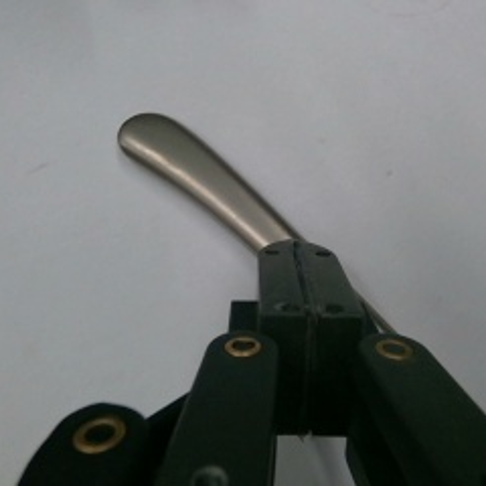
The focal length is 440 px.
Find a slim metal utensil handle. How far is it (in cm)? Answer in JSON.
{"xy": [154, 138], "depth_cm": 13.4}
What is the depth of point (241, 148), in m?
0.133
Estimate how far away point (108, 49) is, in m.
0.156
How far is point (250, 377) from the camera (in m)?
0.060
